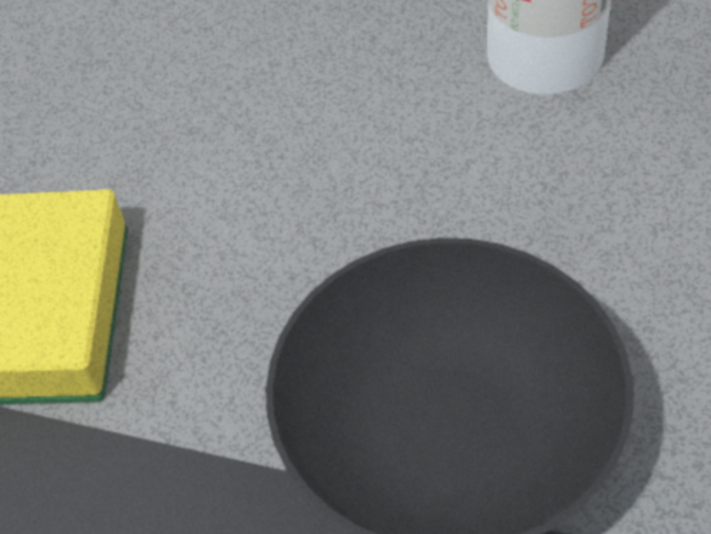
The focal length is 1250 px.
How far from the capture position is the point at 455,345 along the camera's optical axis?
56.0cm

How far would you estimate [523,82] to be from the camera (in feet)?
2.128

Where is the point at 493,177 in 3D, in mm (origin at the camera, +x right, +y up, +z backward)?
(68, 44, -623)

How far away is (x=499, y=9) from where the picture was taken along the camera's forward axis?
24.51 inches

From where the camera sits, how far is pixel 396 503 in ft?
1.696

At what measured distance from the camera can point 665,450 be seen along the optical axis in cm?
53.1

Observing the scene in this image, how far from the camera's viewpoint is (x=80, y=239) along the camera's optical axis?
579 millimetres

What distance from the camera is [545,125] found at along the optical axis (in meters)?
0.639

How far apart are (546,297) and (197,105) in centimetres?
23.1

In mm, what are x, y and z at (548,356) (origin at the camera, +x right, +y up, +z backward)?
(83, -39, -543)

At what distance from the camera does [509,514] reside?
505mm

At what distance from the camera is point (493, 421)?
21.18 inches

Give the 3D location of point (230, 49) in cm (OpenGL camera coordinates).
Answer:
(-6.9, 12.0, -69.0)
